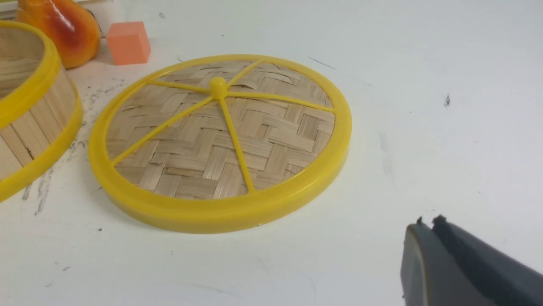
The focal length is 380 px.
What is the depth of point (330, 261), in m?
0.250
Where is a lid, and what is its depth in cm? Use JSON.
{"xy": [220, 140], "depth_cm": 30.0}
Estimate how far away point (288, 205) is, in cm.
27.2
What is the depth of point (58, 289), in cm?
25.0
